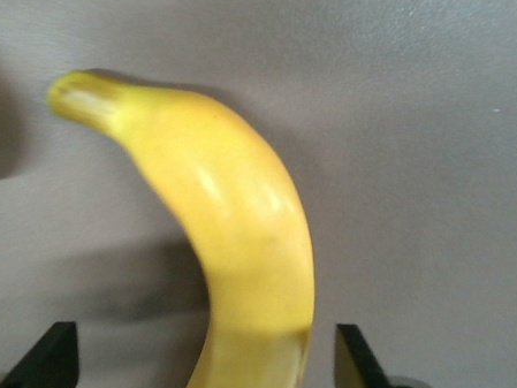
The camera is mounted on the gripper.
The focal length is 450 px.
move needed by the fingertips to reach the banana located at (242,245), gripper frame
I need it in centimetres.
=> 1.3 to the right, 4.4 up, 2.3 back
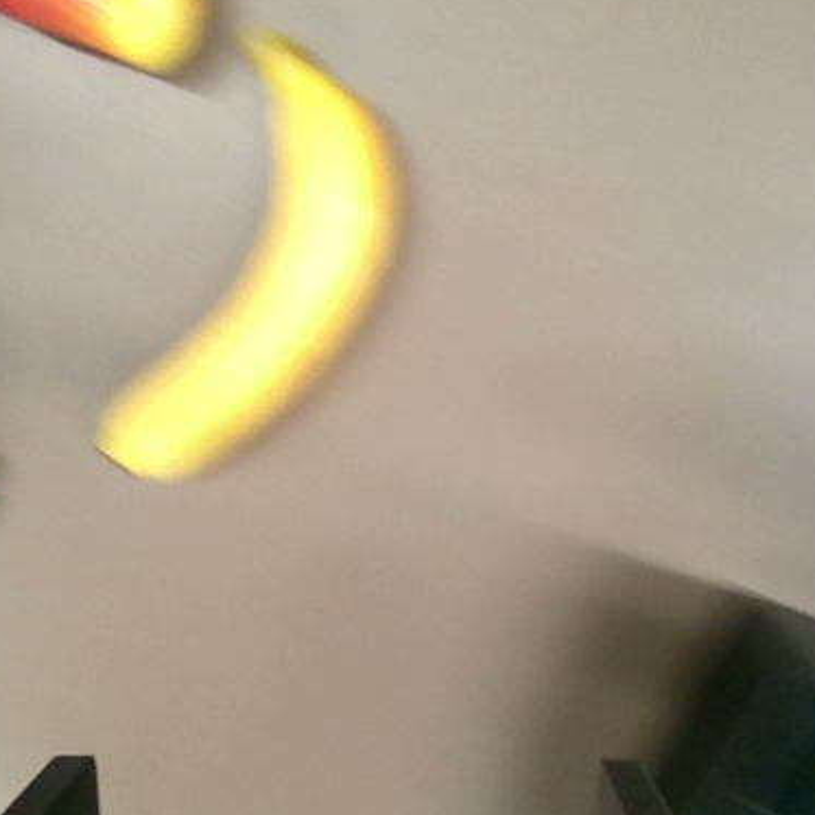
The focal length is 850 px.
move needed by the fingertips to reach the banana located at (272,278), gripper frame
I need it in centimetres.
=> 4.1 to the left, 12.8 up, 18.2 forward
